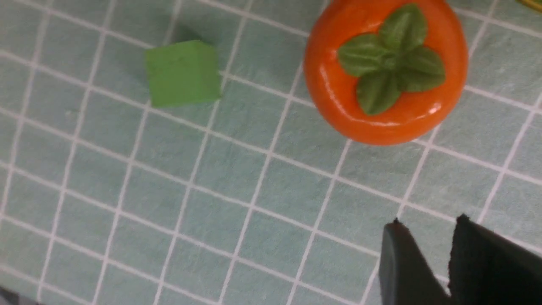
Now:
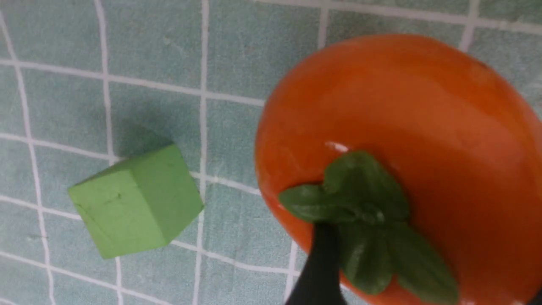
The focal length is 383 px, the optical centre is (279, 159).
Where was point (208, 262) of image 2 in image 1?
[213, 140]
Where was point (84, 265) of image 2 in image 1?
[113, 136]
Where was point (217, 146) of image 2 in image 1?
[243, 53]
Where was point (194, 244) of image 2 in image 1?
[205, 126]
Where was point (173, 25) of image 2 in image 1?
out of view
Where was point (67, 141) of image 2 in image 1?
[133, 35]
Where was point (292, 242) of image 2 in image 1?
[279, 129]
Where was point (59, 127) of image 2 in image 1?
[131, 24]
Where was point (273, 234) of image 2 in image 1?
[267, 122]
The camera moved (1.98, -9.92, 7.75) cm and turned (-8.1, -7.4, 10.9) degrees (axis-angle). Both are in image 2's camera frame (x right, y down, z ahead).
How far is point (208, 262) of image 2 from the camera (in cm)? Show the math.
Same point in image 1: (213, 140)
Lens distortion: small
With the camera's turn undone = (213, 140) rotated by (8.1, 7.4, -10.9) degrees = (255, 94)
Shift in y = 94 - 262 = -168 px
Pixels from centre = 94 - 159 = -65 px
Depth = (focal length * move down - pixels from centre * move ahead) / shift = (383 * (-9.92) - (-65) * 7.75) / (-168) = (-3799.36 - (-503.75)) / (-168) = -3295.61 / (-168) = 19.6 cm
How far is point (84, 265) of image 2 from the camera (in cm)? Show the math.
Same point in image 1: (113, 136)
Lens distortion: small
With the camera's turn undone = (113, 136) rotated by (8.1, 7.4, -10.9) degrees = (161, 110)
Shift in y = 110 - 265 = -155 px
Pixels from centre = 110 - 159 = -49 px
Depth = (focal length * move down - pixels from centre * move ahead) / shift = (383 * (-9.92) - (-49) * 7.75) / (-155) = (-3799.36 - (-379.75)) / (-155) = -3419.61 / (-155) = 22.1 cm
